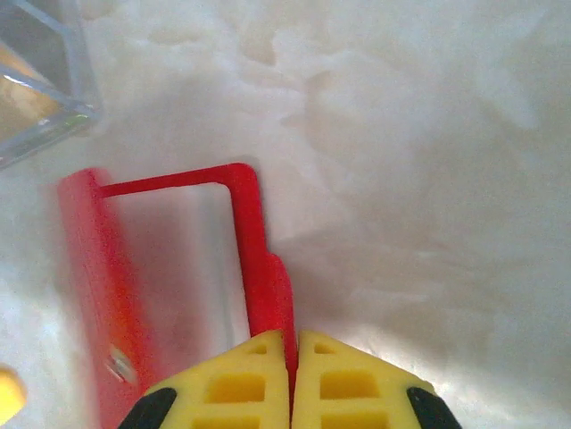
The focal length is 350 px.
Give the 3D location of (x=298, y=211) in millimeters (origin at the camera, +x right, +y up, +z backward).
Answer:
(4, 2, -109)

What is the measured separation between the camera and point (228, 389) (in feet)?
0.234

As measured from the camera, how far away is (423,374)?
0.329 ft

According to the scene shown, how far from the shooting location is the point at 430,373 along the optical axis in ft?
0.326

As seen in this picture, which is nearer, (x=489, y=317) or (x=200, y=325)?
(x=489, y=317)

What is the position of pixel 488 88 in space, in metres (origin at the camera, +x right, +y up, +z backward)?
(0.049, 0.031, -0.083)

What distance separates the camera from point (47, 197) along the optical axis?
16.0 centimetres

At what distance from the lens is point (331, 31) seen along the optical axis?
0.317 ft

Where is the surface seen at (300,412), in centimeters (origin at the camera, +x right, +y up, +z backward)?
(0.2, -3.1, -5.7)

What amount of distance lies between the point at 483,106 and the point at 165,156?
0.332 ft

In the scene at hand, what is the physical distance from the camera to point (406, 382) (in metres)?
0.065

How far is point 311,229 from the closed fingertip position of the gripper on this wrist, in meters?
0.036

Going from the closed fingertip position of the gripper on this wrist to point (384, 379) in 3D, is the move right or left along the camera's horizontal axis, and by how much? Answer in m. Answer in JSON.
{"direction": "right", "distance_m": 0.018}

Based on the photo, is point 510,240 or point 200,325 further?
point 200,325

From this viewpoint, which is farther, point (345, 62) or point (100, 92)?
point (100, 92)

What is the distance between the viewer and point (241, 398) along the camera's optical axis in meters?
0.072

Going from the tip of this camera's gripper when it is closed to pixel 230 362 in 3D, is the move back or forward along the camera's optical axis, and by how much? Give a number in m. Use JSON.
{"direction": "back", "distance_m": 0.020}

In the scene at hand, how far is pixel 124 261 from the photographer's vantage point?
140 mm

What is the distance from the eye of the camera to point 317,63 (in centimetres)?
9.9

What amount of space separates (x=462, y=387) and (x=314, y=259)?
5.4 centimetres

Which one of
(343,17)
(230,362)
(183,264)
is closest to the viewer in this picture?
(230,362)

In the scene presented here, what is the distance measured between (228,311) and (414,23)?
10.1 centimetres

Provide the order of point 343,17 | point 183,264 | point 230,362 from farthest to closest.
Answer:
point 183,264 → point 343,17 → point 230,362

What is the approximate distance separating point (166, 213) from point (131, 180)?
0.024 meters

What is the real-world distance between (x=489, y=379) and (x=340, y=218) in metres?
0.059

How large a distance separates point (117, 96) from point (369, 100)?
0.314 feet

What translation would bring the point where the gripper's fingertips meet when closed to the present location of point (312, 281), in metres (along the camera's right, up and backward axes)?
(0.008, 0.016, -0.017)
